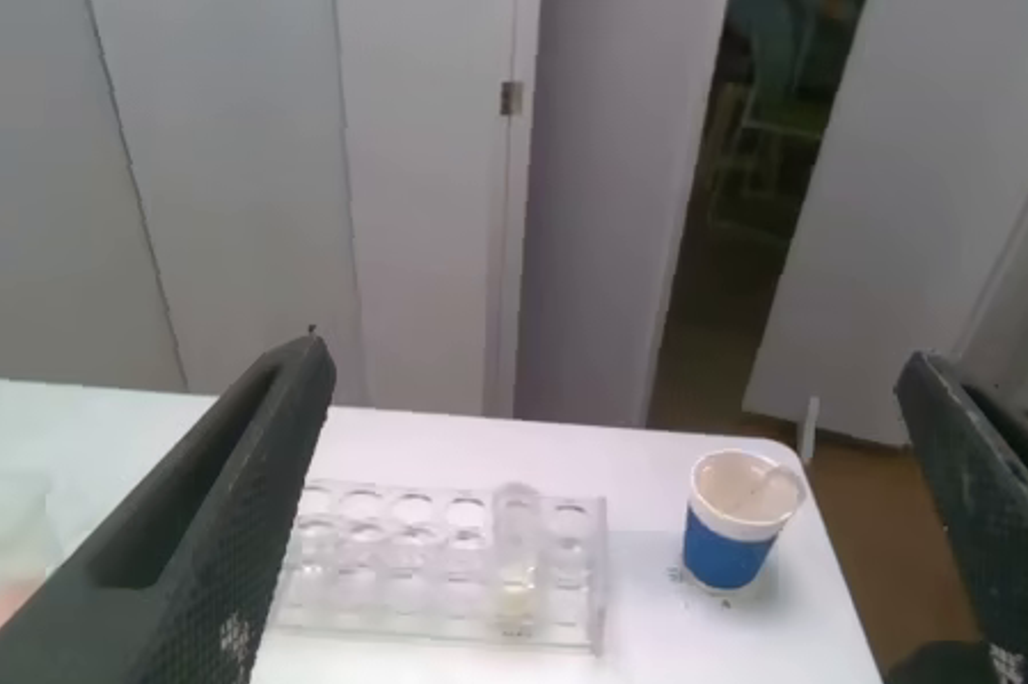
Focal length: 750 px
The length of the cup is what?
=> I make the cup about 105 mm.
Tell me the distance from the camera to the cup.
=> It's roughly 539 mm from the lens.
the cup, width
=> roughly 64 mm
